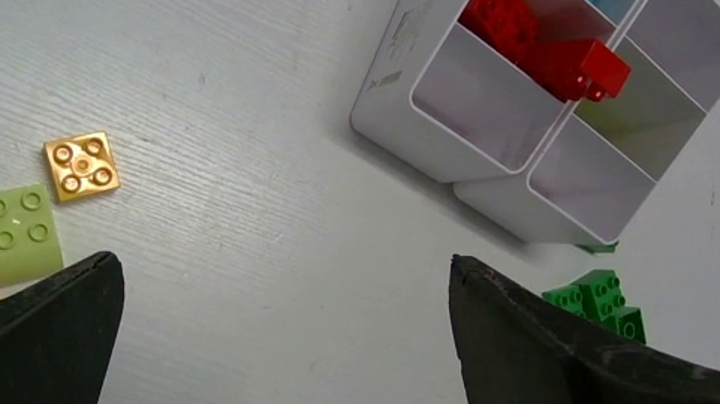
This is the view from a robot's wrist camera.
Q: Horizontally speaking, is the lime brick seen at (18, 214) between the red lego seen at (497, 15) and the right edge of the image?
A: no
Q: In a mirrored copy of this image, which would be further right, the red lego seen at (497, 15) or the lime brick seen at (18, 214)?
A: the lime brick
